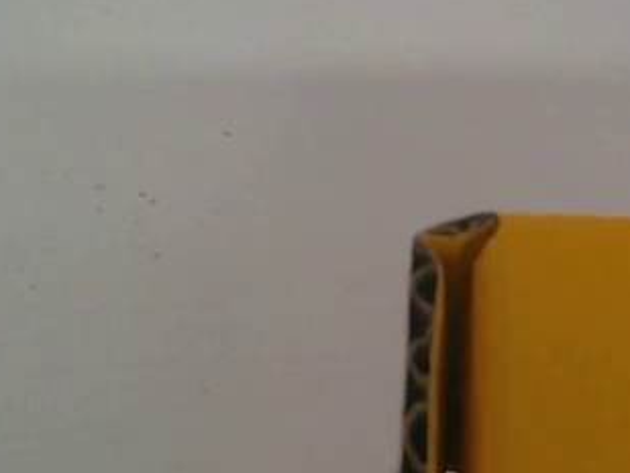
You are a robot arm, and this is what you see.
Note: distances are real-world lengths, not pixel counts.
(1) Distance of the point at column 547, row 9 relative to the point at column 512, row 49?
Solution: 2.3cm
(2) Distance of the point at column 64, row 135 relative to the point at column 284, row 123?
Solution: 5.3cm
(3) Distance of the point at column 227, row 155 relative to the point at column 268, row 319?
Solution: 4.5cm
